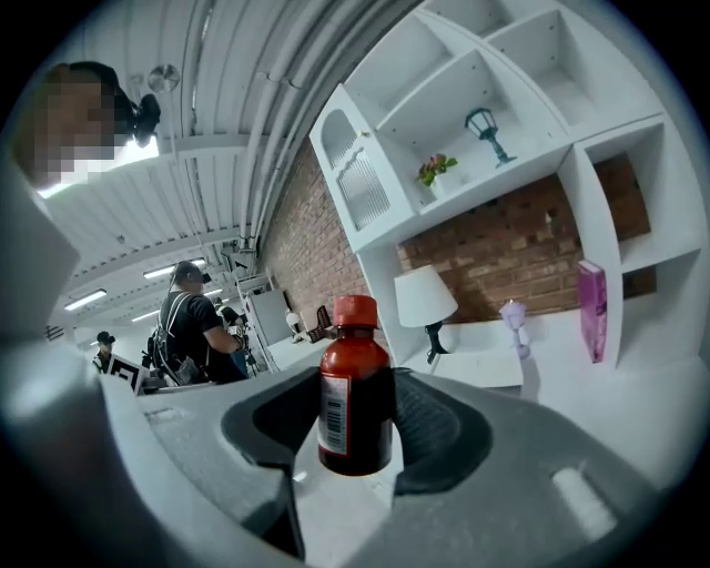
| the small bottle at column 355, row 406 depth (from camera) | 8.6 cm. |
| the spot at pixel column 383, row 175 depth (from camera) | 44.8 cm. |
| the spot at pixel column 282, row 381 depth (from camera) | 7.7 cm. |
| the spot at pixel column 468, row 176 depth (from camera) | 46.6 cm. |
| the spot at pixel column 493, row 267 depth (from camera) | 54.8 cm. |
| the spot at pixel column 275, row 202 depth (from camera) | 203.6 cm. |
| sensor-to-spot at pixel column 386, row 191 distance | 45.7 cm. |
